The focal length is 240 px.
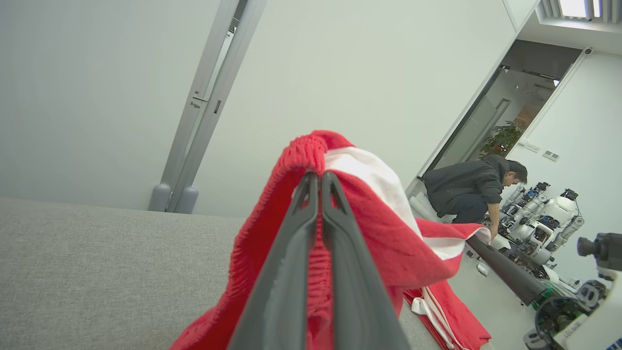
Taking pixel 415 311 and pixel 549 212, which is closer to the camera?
pixel 415 311

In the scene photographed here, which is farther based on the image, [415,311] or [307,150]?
[415,311]

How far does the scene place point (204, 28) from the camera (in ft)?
1.619

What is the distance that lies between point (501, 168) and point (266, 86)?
243.3cm

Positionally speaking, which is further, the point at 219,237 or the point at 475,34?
the point at 475,34

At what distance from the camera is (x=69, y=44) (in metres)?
0.407

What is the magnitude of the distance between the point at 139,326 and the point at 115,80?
47.4 cm

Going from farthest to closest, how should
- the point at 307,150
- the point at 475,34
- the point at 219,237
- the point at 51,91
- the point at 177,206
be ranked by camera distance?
1. the point at 475,34
2. the point at 177,206
3. the point at 51,91
4. the point at 219,237
5. the point at 307,150

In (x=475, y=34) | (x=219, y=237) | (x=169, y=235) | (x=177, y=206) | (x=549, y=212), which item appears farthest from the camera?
(x=549, y=212)

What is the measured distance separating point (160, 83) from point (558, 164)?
4.195 metres

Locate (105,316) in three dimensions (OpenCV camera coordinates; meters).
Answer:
(-0.192, 0.140, 0.209)

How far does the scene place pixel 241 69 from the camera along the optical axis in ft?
1.868

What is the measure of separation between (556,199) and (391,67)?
2.525 m

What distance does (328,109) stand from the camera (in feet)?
2.424

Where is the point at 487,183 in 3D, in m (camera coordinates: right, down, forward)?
(1.530, 0.154, 2.038)

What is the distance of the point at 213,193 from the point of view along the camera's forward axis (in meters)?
0.709

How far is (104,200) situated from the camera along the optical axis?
571 mm

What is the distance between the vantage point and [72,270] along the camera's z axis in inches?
9.00

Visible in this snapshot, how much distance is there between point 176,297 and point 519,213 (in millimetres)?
3160

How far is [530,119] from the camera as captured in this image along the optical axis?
3.396m

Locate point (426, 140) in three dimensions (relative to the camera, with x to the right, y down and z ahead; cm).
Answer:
(51.0, -11.7, 105.1)

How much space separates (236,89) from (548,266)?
2.942 metres

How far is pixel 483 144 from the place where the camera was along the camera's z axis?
3.788 m
